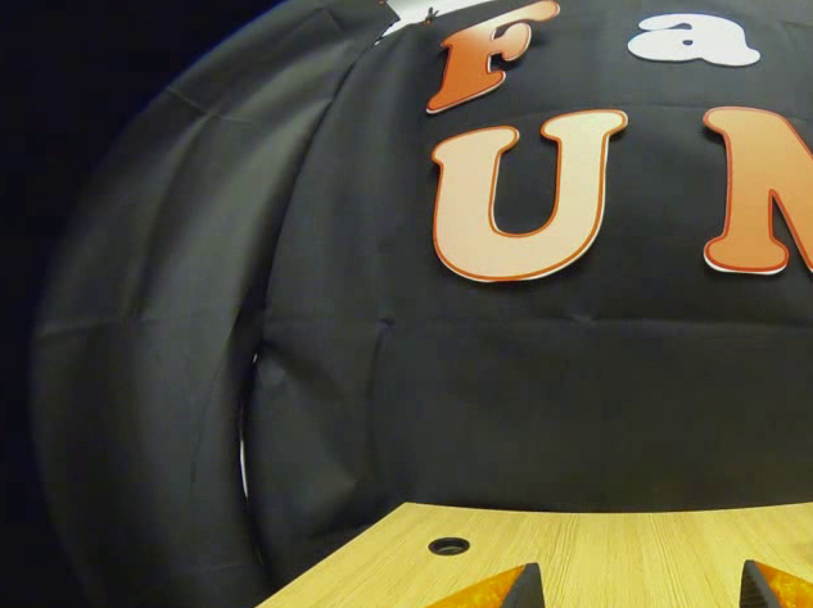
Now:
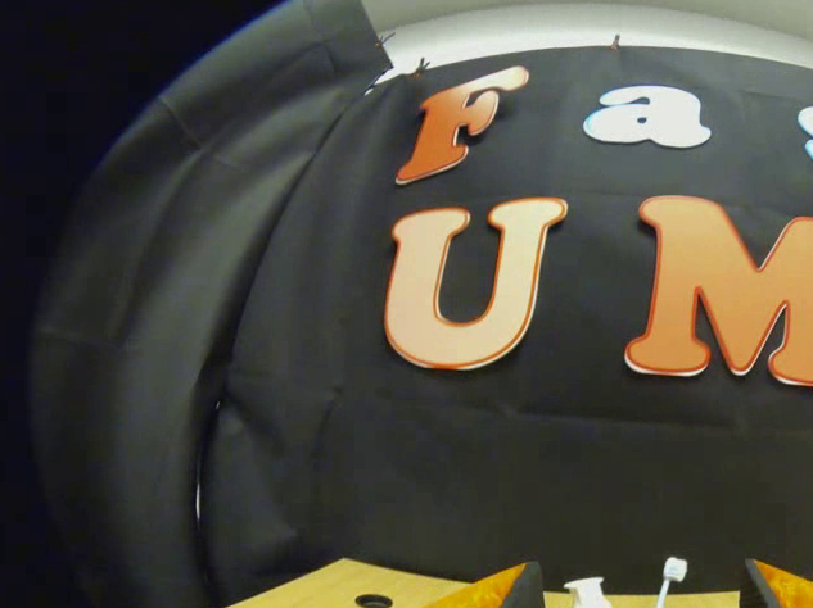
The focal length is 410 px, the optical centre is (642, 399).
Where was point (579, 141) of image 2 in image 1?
[627, 60]
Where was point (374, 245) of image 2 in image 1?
[412, 172]
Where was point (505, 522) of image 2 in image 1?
[587, 441]
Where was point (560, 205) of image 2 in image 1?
[619, 116]
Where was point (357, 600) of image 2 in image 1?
[430, 547]
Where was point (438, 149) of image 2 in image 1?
[471, 77]
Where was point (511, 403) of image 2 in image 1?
[585, 311]
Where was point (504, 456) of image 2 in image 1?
[582, 369]
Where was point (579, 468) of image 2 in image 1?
[664, 377]
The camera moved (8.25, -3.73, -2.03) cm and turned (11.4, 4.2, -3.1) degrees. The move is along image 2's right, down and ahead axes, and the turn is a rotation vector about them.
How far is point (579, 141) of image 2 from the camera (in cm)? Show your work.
Match in image 1: (627, 60)
Lens distortion: too large to triangulate
Depth by eye ≈ 61.2 cm
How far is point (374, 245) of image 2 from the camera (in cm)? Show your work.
Match in image 1: (412, 172)
Lens distortion: too large to triangulate
Depth by eye ≈ 58.0 cm
